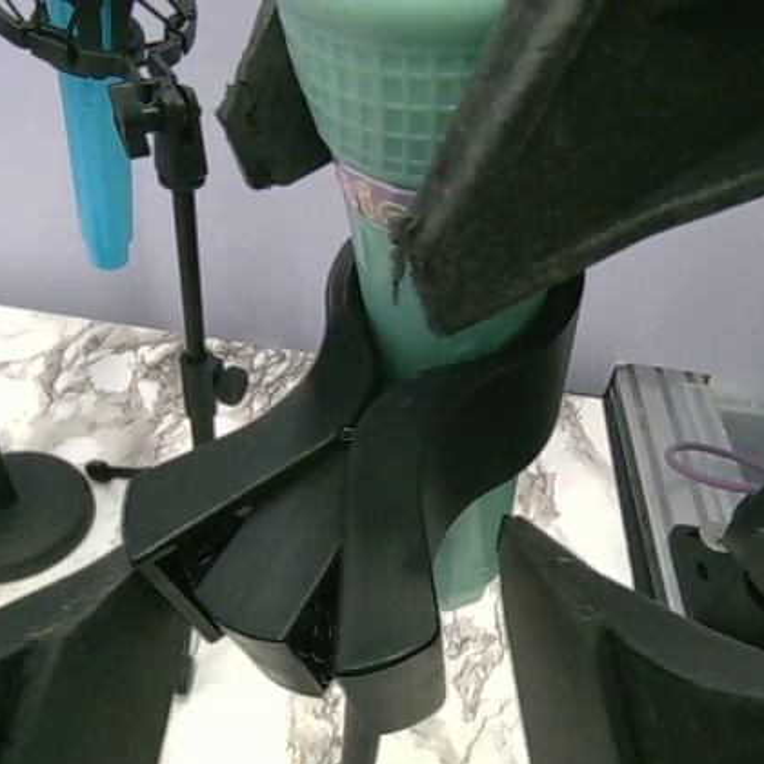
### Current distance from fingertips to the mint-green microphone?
3.7 inches

